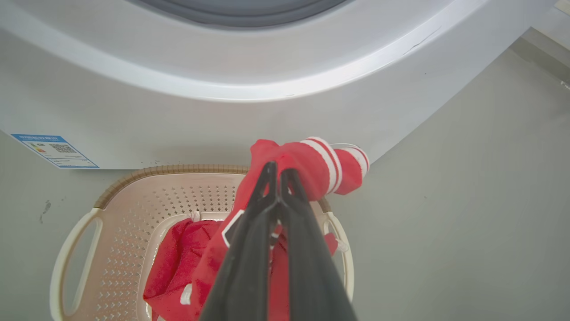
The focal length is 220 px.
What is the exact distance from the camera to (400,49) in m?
0.23

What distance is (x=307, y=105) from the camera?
0.29 metres

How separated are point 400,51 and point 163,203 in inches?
15.28

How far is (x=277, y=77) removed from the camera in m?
0.27

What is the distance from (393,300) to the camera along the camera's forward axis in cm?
40.2

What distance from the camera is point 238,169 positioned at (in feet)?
1.03

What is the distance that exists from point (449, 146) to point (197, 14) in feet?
2.34

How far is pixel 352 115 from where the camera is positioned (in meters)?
0.31

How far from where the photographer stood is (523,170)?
62.6 cm

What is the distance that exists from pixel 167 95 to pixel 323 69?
0.18 m

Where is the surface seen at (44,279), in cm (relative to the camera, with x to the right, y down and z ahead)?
(-38.0, 19.8, 32.4)

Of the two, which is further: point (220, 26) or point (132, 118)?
point (132, 118)

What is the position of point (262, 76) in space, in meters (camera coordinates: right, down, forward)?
(-0.025, -0.095, 0.262)

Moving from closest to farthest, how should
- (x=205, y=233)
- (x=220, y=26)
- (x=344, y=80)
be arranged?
(x=220, y=26), (x=344, y=80), (x=205, y=233)

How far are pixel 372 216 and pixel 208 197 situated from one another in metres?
0.35

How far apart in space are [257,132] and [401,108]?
209 mm

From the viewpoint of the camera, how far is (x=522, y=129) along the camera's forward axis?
0.72 metres

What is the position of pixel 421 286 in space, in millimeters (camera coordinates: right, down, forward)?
(273, 260, 422)

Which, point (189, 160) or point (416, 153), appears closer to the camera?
point (189, 160)

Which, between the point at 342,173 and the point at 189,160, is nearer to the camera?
the point at 342,173

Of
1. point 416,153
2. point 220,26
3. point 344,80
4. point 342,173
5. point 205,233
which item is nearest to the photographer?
point 342,173

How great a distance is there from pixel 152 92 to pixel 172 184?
136mm

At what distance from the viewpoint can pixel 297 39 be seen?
227 mm
